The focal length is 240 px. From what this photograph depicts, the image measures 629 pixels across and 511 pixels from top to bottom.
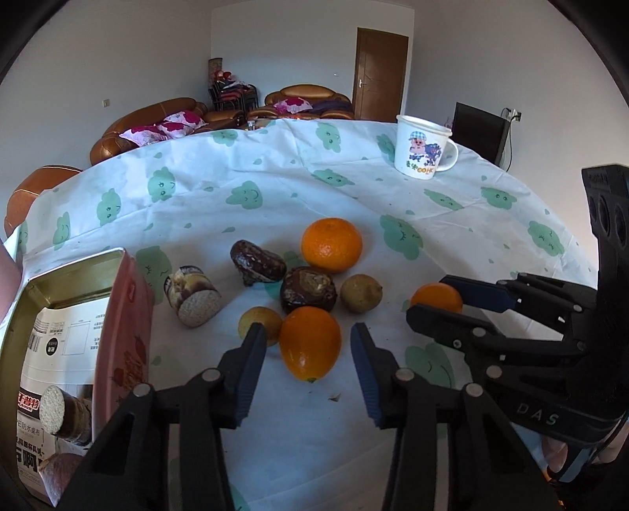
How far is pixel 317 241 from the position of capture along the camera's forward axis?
176 millimetres

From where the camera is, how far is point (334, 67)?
2.95 metres

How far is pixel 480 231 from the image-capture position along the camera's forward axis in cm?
25.2

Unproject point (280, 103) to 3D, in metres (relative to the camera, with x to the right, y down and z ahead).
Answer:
(-0.402, -2.407, 2.892)

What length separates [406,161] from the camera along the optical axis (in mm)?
350

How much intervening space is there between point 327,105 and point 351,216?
351.8 centimetres

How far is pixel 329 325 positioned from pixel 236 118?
3.58m

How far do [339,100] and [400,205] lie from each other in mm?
3578

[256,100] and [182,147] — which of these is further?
[256,100]

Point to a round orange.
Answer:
(331, 245)

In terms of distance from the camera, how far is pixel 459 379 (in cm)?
12.4

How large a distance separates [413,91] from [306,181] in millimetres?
4185

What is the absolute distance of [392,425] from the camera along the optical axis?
0.205 ft

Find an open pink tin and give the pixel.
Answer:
(70, 354)

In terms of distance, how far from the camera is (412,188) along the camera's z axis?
324 mm

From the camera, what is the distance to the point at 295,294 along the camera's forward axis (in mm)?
150

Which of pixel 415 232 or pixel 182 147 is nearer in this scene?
pixel 415 232

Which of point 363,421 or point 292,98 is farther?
point 292,98

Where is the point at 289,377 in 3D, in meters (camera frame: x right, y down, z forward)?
(-0.010, 0.063, 0.130)
